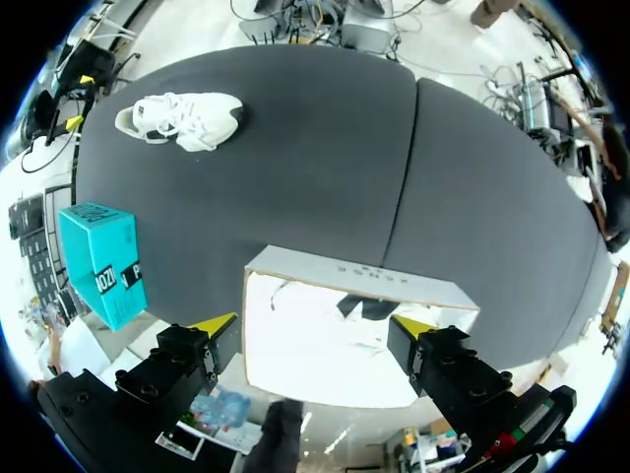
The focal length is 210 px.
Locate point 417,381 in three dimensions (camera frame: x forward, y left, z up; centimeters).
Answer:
(7.4, -4.9, -6.7)

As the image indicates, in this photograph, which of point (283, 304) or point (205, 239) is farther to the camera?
point (205, 239)

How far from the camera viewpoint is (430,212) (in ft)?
1.049

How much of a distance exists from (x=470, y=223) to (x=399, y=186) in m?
0.165

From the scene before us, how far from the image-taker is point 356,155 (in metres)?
0.310

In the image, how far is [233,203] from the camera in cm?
35.1

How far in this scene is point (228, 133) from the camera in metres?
0.284

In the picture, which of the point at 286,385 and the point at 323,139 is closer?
the point at 323,139

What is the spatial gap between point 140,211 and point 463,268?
0.746m

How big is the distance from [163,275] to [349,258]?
1.471 feet

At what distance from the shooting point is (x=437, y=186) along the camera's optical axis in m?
0.307

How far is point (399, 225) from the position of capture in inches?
13.07

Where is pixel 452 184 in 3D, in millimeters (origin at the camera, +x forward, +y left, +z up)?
(302, -243, 101)

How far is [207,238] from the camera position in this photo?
375 millimetres

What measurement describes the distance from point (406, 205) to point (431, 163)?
91 millimetres

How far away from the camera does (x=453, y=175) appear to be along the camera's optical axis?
297mm

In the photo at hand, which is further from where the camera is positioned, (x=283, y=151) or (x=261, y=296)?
(x=283, y=151)

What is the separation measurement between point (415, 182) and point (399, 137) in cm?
8.1

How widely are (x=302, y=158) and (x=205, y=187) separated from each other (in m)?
0.195

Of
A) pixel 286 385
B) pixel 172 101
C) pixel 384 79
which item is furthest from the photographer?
pixel 286 385

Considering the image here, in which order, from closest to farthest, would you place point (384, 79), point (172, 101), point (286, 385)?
point (172, 101)
point (384, 79)
point (286, 385)

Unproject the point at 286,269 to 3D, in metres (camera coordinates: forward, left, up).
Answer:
(0.285, 0.039, -0.038)

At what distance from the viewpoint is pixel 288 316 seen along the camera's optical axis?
29.0cm
